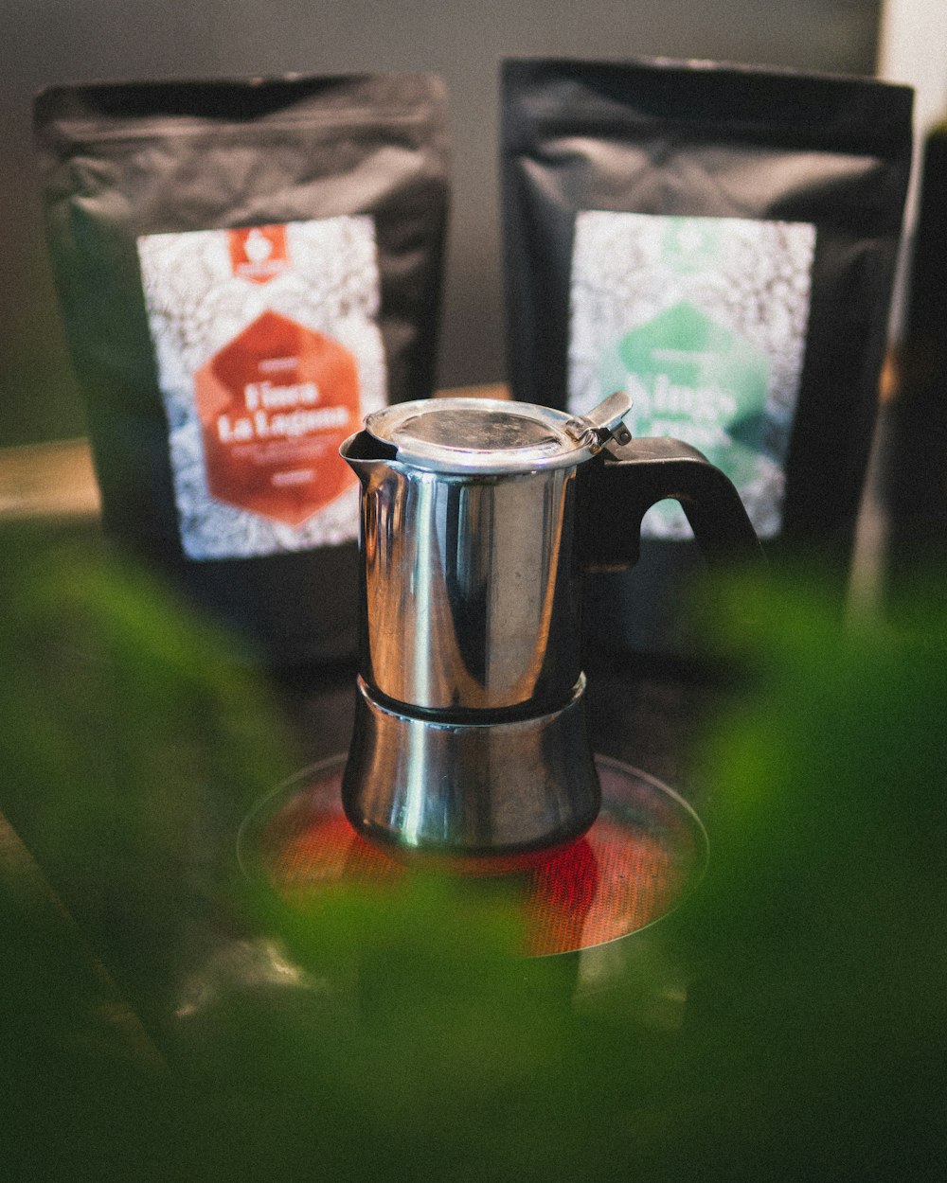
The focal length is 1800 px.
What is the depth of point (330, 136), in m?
0.725
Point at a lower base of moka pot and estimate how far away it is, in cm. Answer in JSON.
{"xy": [470, 780], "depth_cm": 56.3}
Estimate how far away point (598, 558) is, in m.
0.572
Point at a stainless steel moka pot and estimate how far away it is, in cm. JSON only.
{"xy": [497, 610], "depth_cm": 55.1}
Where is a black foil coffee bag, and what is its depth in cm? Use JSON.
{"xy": [709, 288], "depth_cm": 71.9}
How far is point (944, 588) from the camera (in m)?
0.790
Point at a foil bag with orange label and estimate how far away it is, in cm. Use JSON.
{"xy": [247, 321], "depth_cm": 71.4}
